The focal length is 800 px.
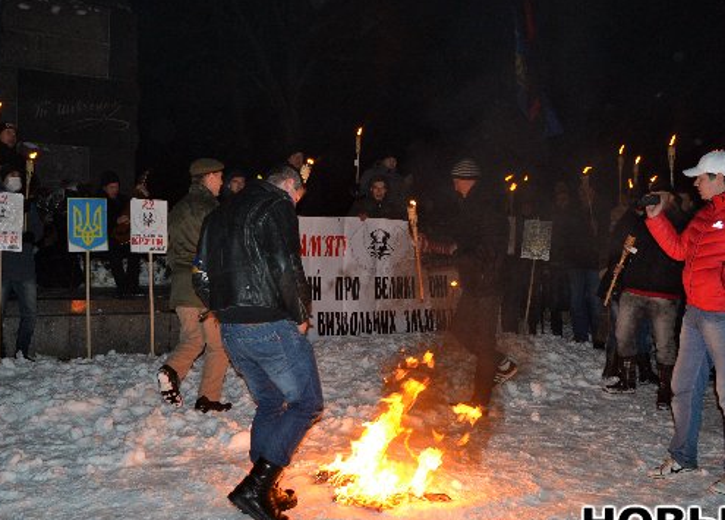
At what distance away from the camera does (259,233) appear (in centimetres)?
477

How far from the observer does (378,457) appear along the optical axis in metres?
5.43

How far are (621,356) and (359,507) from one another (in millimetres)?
5194

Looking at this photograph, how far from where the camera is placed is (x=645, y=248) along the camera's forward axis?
8.80 m

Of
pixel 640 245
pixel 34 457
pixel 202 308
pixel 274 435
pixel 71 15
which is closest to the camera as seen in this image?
pixel 274 435

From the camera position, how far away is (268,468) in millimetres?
4709

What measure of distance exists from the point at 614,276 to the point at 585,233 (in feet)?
8.53

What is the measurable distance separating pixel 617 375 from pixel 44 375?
679cm

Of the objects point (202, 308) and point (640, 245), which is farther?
point (640, 245)

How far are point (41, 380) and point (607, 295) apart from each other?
6.48 m

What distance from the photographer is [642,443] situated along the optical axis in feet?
23.0

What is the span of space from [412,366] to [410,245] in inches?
96.8

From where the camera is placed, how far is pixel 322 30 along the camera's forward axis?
24009mm

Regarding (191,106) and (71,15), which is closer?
(71,15)

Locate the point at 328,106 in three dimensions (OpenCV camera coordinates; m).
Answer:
(-1.03, -4.69, 24.25)

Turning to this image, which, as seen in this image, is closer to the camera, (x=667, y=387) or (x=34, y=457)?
(x=34, y=457)

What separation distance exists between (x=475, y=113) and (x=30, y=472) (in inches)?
888

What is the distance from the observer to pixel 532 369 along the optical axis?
1004 cm

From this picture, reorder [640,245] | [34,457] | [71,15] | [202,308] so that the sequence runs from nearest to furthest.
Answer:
[34,457] → [202,308] → [640,245] → [71,15]

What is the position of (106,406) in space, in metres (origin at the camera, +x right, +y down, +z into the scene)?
(-2.37, 1.35, 7.34)

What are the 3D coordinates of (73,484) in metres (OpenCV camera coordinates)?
(-1.97, 1.53, 5.40)

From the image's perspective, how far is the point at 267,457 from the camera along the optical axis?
15.5ft

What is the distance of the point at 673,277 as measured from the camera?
860 centimetres
